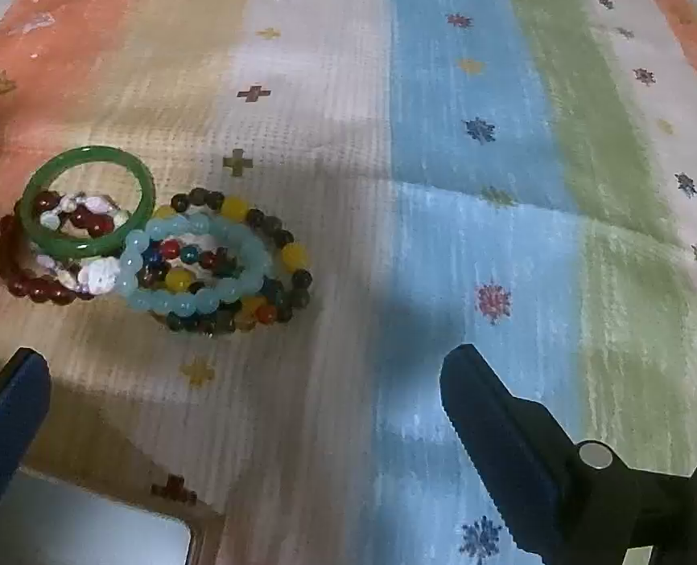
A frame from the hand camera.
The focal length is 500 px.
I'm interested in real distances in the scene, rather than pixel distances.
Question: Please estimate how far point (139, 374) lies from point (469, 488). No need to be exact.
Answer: 158 millimeters.

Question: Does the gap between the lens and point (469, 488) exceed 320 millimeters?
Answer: No.

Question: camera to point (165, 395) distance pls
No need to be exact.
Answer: 207 millimeters.

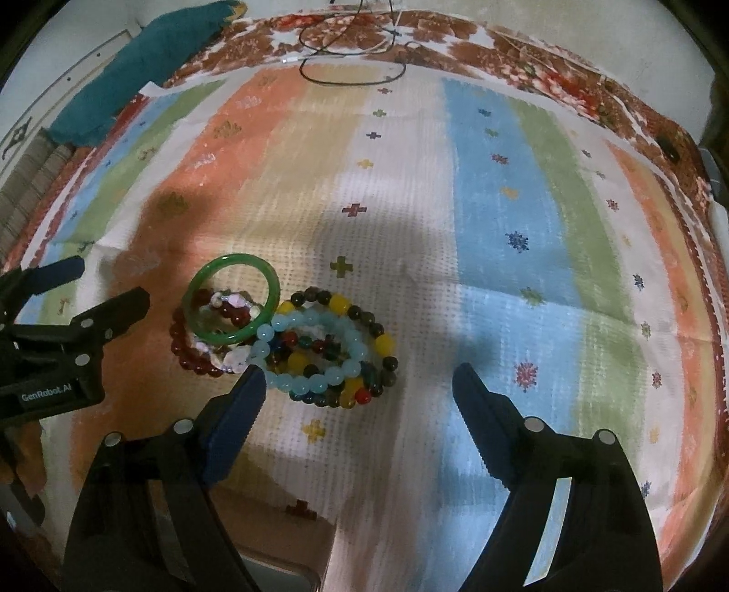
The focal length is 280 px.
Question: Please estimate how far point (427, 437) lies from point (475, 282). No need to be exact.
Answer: 109 millimeters.

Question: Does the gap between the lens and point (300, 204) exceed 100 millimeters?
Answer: Yes.

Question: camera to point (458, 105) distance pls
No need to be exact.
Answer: 301 millimeters.

